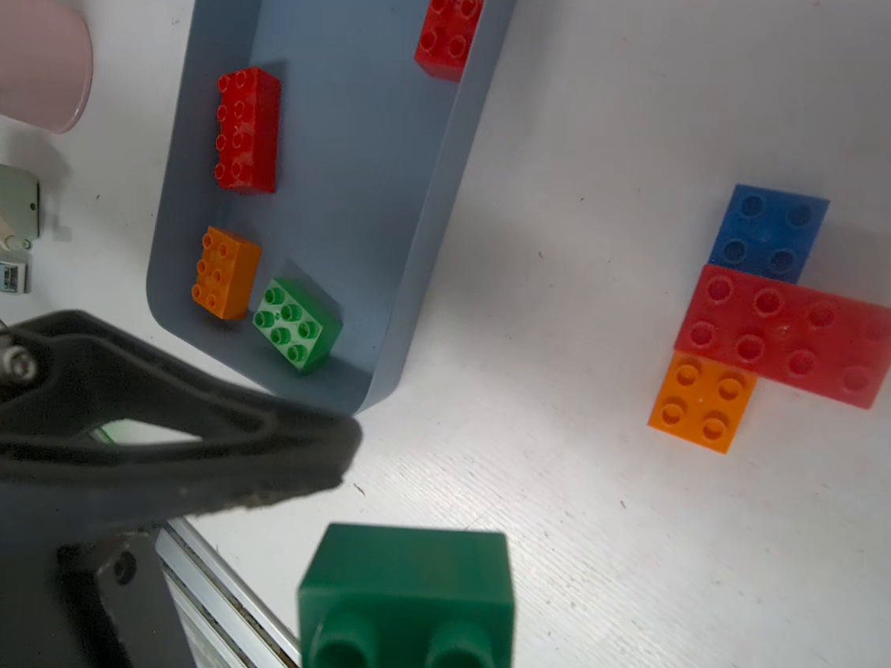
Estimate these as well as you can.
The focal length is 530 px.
- Order the long red brick at x=248, y=129 and the red table brick at x=793, y=337 by distance to the camera: which is closest?
[a] the long red brick
[b] the red table brick
- [b] the red table brick
- Which one's further back, the orange square brick at x=700, y=403 or the bright green brick at x=298, y=324?
[a] the bright green brick
[b] the orange square brick
- [a] the bright green brick
- Can you estimate how wide the bright green brick at x=298, y=324 actually is?
[a] 7.5 cm
[b] 3.6 cm
- [b] 3.6 cm
- Please tell me whether the blue square brick at x=770, y=235 or the tray at x=354, y=139 is farther from the camera.
[a] the blue square brick
[b] the tray
- [b] the tray
- Based on this photo, what's the distance between the tray at x=354, y=139 and the red table brick at x=793, y=337?
[a] 23.9 cm
[b] 6.3 cm
[c] 12.3 cm
- [a] 23.9 cm
